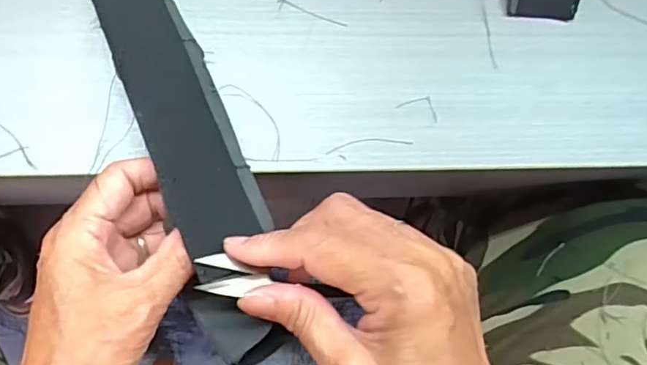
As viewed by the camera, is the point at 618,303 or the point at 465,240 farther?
the point at 465,240

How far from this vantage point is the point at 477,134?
333 mm

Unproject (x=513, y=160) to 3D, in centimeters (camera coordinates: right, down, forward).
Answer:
(11.0, -1.3, 33.3)

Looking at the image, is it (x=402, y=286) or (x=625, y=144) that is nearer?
(x=402, y=286)

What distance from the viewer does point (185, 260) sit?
0.245 meters

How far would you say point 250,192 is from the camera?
27.3cm

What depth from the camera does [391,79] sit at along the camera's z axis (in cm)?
33.3

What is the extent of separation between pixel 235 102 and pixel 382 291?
0.494 ft

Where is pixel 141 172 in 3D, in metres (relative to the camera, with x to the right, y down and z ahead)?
(-0.089, -0.005, 0.265)

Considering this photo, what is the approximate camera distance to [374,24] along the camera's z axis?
337 mm

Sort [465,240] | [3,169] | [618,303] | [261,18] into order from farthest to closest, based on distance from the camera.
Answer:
[465,240] → [618,303] → [261,18] → [3,169]

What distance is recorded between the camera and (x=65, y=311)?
22.0cm

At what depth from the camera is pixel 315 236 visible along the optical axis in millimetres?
221

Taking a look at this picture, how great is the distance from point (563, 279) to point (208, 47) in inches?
10.59

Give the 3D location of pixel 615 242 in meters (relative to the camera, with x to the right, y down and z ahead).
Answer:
(0.187, 0.039, 0.373)

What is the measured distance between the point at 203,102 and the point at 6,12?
0.131m

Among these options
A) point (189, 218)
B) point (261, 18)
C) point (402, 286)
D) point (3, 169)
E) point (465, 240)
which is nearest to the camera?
point (402, 286)

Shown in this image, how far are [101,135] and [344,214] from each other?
0.144m

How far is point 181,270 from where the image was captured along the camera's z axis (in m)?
0.243

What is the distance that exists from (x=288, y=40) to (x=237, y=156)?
8.8 cm

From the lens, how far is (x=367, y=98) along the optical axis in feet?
1.079

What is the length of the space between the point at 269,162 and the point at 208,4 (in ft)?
0.331

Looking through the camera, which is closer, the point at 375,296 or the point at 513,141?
the point at 375,296
